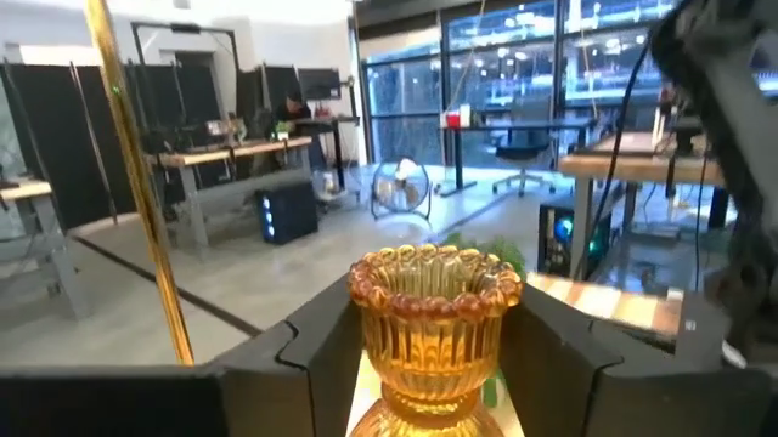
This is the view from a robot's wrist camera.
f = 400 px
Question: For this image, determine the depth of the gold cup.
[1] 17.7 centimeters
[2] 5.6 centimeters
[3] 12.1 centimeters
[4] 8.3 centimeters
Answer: 4

